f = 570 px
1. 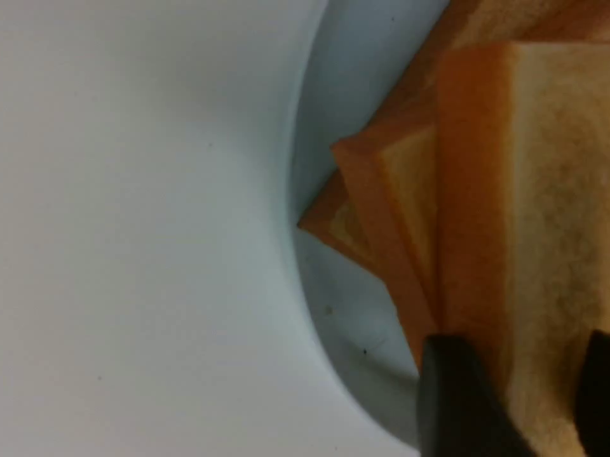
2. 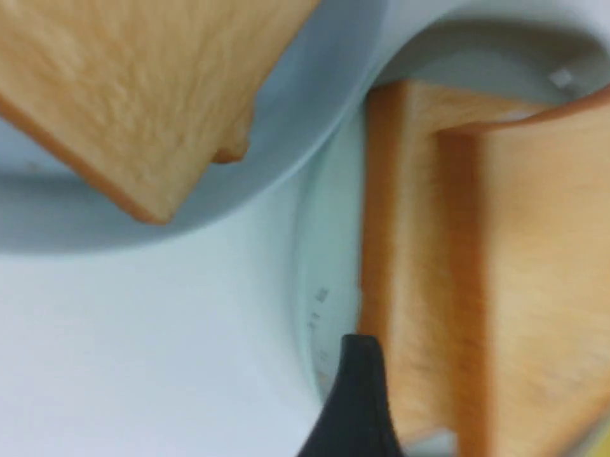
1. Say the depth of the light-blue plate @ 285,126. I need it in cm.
approx. 16.1 cm
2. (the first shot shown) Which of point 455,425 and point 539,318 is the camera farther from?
point 539,318
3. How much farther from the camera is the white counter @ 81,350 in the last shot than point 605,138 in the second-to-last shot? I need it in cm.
4.3 cm
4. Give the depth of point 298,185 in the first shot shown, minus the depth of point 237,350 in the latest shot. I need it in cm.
-2.7 cm
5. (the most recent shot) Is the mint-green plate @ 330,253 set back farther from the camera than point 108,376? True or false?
true
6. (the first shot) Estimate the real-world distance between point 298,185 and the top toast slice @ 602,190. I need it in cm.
approx. 7.0 cm
